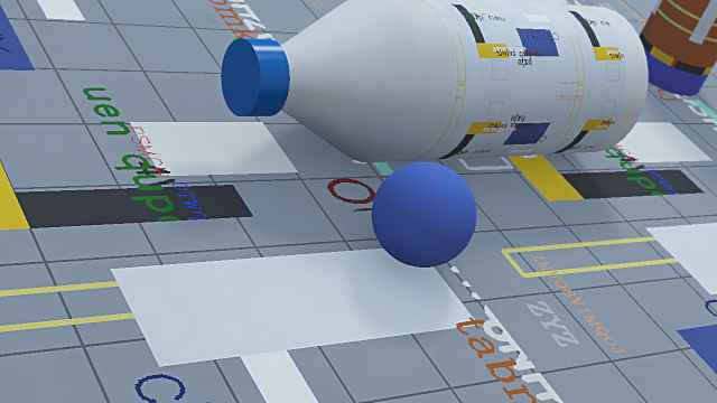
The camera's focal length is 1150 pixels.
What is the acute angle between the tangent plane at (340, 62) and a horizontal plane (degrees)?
48 deg
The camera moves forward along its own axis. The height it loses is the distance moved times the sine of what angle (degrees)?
32 deg
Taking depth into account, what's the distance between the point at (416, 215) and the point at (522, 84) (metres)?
0.098 m
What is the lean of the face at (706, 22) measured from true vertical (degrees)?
0 deg
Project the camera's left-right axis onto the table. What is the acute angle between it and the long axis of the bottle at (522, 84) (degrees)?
31 deg
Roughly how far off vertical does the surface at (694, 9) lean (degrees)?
0 deg
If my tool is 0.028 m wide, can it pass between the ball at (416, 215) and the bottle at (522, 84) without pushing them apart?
nope
